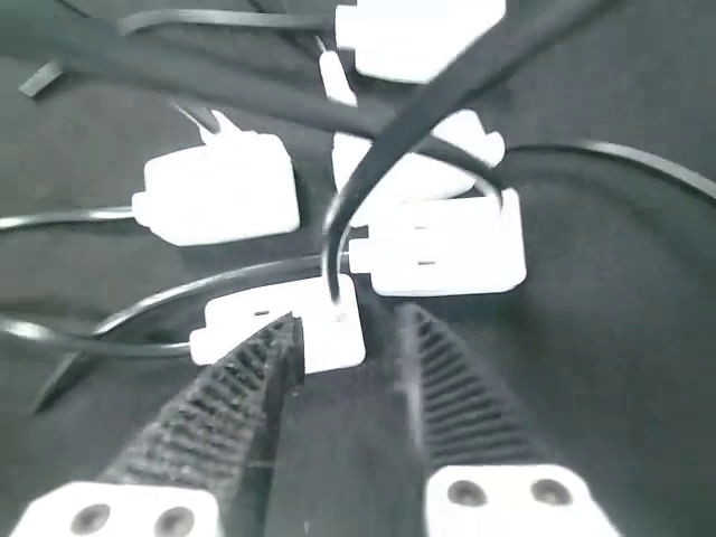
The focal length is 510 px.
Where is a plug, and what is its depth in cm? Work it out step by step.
Pixel: (441, 246)
Edge pixels: (350, 262), (522, 238)
Size in the image = √((522 - 350)² + (262 - 238)²) = 174 px
Real size ≈ 5.5 cm
Depth = focal length · real size / size in the image = 510 · 5.5 / 174 = 16.1 cm
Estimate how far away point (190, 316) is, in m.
0.180
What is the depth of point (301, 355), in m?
0.122
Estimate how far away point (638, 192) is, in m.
0.177
